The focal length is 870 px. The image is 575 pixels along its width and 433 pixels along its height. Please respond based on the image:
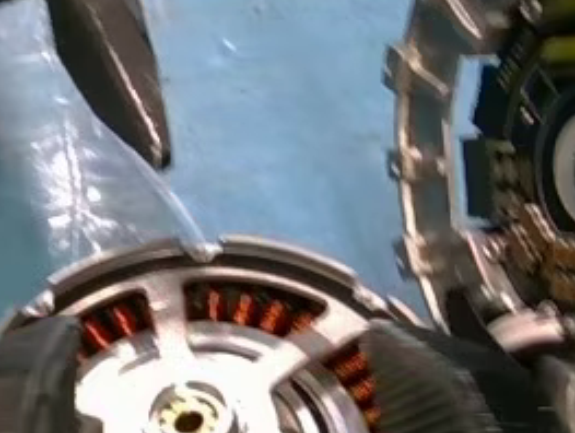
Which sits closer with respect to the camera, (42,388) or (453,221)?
(42,388)

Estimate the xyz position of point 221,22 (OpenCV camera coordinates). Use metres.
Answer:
(-0.020, -0.059, 0.270)

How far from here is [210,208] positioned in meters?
0.218

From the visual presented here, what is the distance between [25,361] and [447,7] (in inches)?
3.64

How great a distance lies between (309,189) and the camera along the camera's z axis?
22.3 cm

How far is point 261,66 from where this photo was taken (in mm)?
256

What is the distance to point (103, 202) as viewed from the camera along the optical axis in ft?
0.717

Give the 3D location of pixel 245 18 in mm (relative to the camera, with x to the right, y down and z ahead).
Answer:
(-13, -60, 272)

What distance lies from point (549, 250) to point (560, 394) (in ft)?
0.070

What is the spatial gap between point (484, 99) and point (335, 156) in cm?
8.8

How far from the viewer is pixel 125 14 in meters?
0.163

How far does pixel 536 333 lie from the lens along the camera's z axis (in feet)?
0.447

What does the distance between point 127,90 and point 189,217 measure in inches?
2.62

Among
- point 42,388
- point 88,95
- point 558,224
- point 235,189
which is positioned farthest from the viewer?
point 235,189

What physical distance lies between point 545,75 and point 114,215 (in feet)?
0.382

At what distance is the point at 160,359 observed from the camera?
0.155m

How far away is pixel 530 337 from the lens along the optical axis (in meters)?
0.137

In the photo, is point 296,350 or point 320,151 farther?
point 320,151

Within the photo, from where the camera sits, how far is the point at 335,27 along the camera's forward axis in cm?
27.0

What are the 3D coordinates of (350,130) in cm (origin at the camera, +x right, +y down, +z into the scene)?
(1.6, -2.3, 23.9)

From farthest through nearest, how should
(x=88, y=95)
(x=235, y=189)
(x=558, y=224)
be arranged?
(x=235, y=189) > (x=88, y=95) > (x=558, y=224)

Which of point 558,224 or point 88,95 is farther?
point 88,95

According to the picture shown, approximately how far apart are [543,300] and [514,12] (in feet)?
0.141
